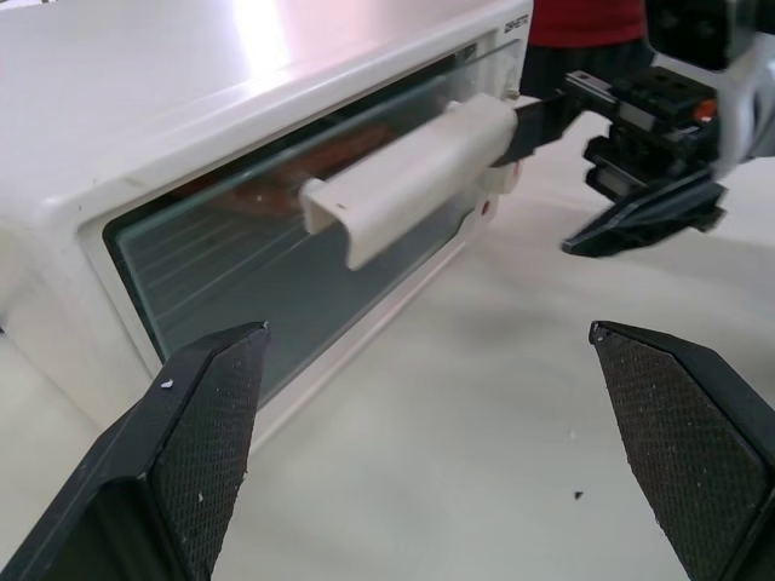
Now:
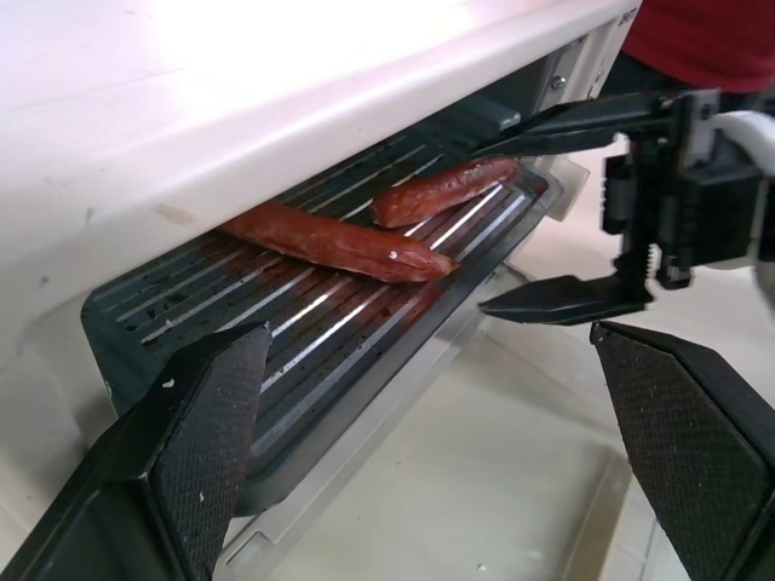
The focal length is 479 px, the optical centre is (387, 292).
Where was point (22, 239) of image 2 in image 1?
[44, 182]
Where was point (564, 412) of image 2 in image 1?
[508, 347]
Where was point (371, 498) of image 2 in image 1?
[337, 414]
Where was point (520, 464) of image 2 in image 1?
[463, 387]
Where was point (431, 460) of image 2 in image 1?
[388, 387]
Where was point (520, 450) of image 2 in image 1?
[464, 377]
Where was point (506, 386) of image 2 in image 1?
[458, 331]
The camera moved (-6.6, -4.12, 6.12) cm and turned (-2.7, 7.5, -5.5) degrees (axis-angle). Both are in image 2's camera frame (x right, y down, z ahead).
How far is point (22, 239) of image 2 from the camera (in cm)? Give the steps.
In image 1: (44, 182)
Lens distortion: small
With the camera's turn undone = (44, 182) rotated by (2.7, -7.5, 5.5) degrees = (-52, 104)
Disparity in y = 104 - 239 = -135 px
Pixels from centre = 104 - 292 = -188 px
Depth = (focal length × move down - pixels from centre × move ahead) / disparity = (479 × (-4.12) - (-188) × 6.12) / (-135) = (-1973.48 - (-1150.56)) / (-135) = -822.92 / (-135) = 6.1 cm
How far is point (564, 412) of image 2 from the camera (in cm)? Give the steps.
In image 1: (508, 347)
Lens distortion: small
With the camera's turn undone = (508, 347) rotated by (2.7, -7.5, 5.5) degrees = (438, 331)
Disparity in x = 438 - 564 = -126 px
Pixels from centre = 438 - 387 = 51 px
Depth = (focal length × move right - pixels from centre × move ahead) / disparity = (479 × (-6.6) - 51 × 6.12) / (-126) = (-3161.4 - 312.12) / (-126) = -3473.52 / (-126) = 27.6 cm
